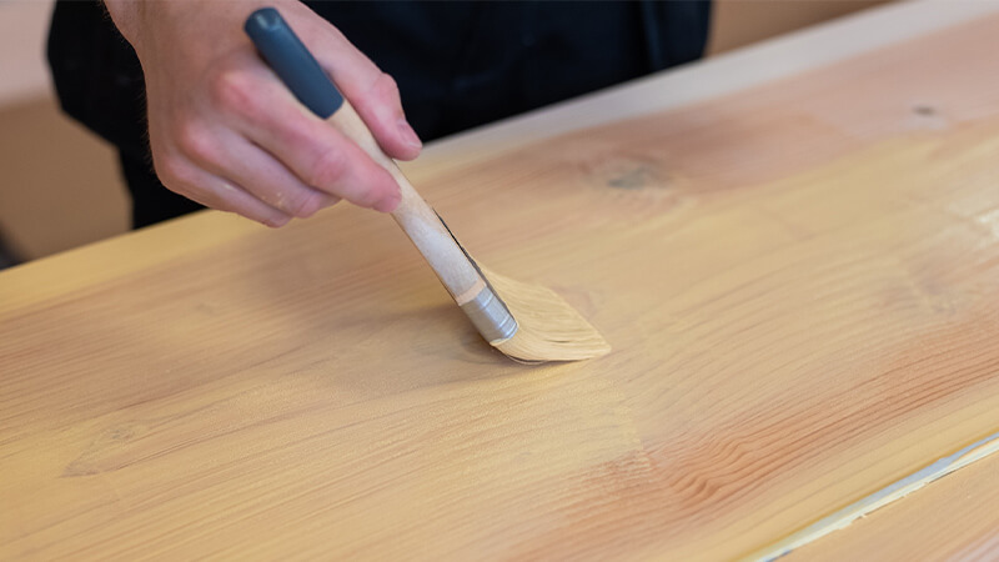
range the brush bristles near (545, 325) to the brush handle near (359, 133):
14 cm.
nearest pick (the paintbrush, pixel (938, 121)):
The paintbrush.
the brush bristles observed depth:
63 cm.
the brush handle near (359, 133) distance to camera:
56 cm.
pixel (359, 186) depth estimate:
55 cm.
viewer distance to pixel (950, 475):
57 cm.
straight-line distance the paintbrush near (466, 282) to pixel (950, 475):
22 cm.
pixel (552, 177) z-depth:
76 cm.
